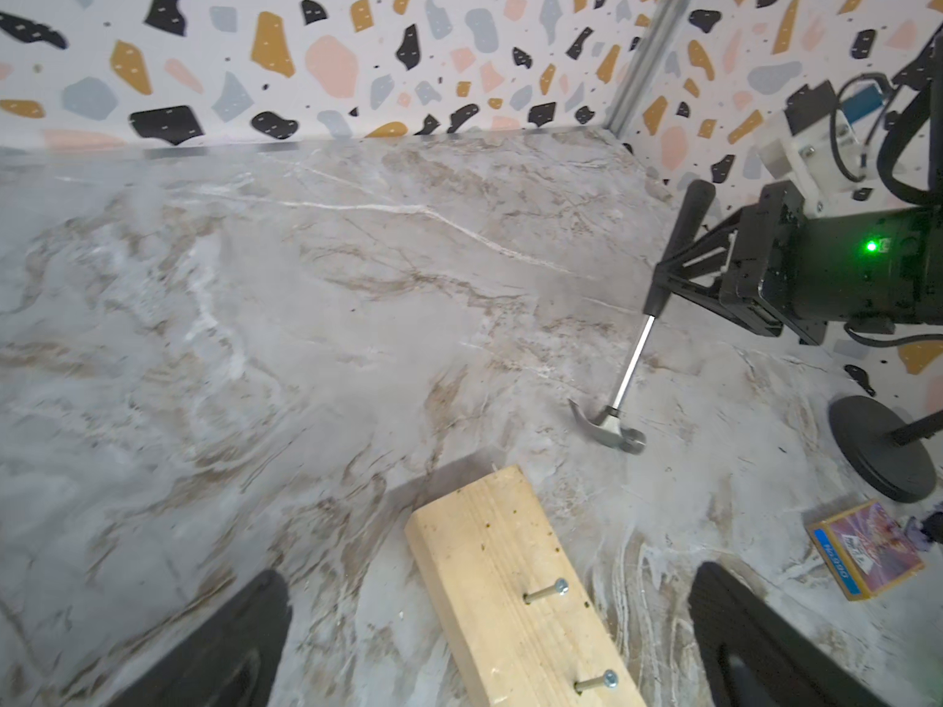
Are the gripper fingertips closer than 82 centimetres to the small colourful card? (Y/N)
Y
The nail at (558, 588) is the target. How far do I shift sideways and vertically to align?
Slide 4.2 centimetres right and 13.6 centimetres down.
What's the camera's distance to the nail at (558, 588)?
It's 24.2 centimetres away.
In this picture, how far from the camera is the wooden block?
Depth: 25.1 centimetres.
